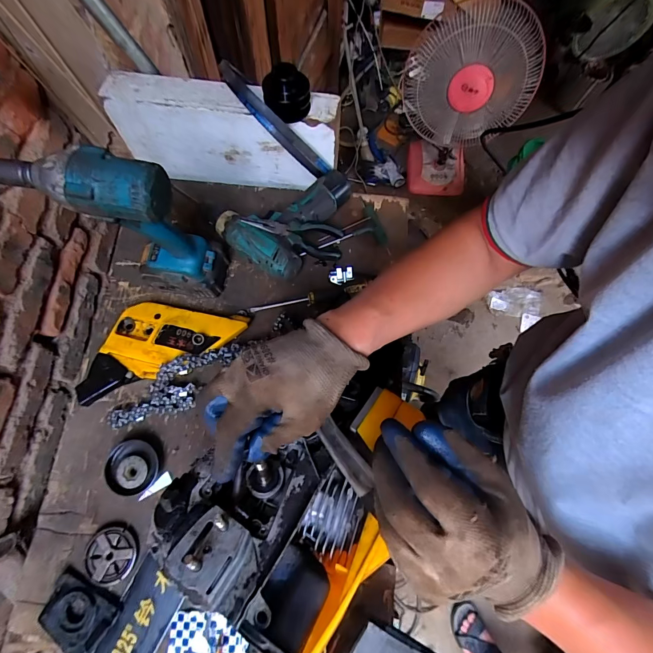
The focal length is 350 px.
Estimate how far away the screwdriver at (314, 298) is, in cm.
53.9
